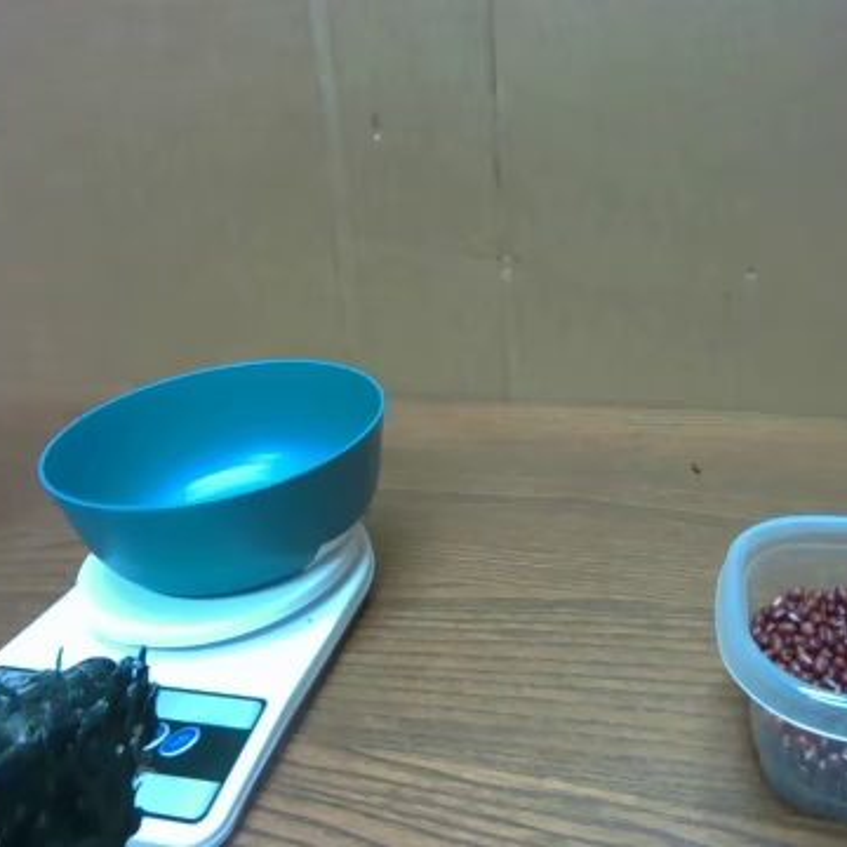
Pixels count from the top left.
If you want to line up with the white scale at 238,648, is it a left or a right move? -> left
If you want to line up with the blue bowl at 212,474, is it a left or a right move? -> left
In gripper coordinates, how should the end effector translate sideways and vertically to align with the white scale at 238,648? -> left by 13.4 cm, then down by 16.9 cm
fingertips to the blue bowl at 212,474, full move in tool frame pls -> left by 18.9 cm, then down by 14.5 cm, then forward by 32.4 cm
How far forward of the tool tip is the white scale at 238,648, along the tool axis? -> approximately 20.2 cm
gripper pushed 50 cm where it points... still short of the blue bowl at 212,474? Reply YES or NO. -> NO
